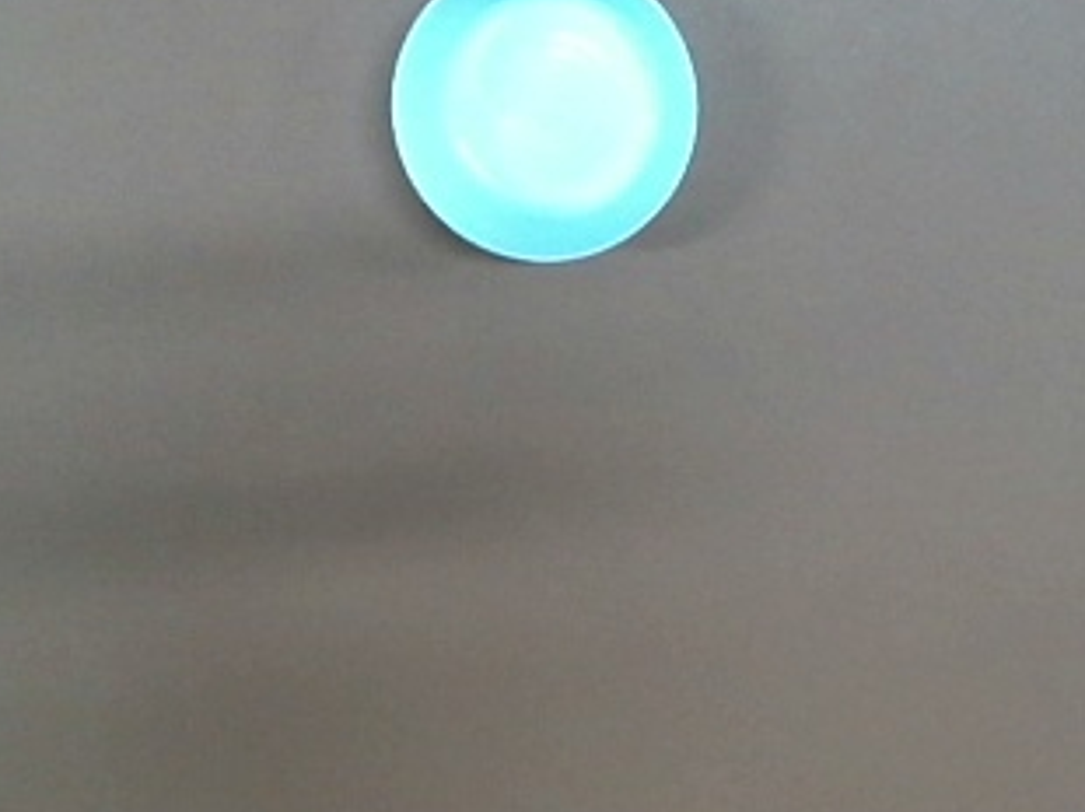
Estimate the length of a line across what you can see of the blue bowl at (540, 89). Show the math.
Real size ≈ 12.2 cm
Edge pixels: (393, 106), (694, 106)
Apparent size = 694 - 393 = 301 px
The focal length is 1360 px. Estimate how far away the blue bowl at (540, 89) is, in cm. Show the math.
Distance from the camera = focal length · real size / apparent size = 1360 · 12.2 / 301 = 55.1 cm
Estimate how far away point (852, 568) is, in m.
0.621
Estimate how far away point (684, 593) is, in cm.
62.7
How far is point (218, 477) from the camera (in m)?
0.618
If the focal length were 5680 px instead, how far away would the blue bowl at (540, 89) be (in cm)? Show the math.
Distance from the camera = focal length · real size / apparent size = 5680 · 12.2 / 301 = 230.2 cm
